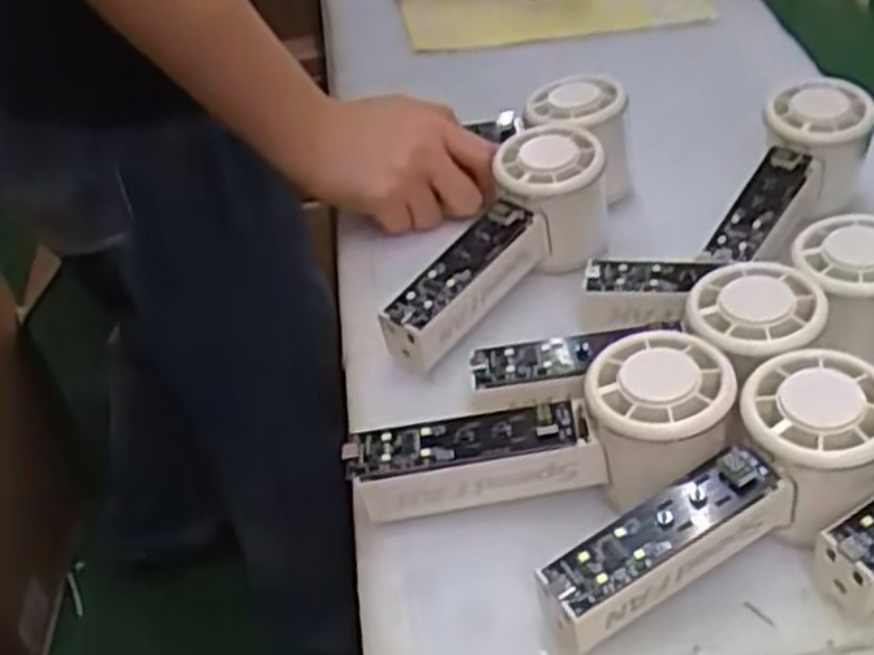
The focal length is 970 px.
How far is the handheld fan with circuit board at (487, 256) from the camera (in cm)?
48.8
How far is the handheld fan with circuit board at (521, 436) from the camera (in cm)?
39.1
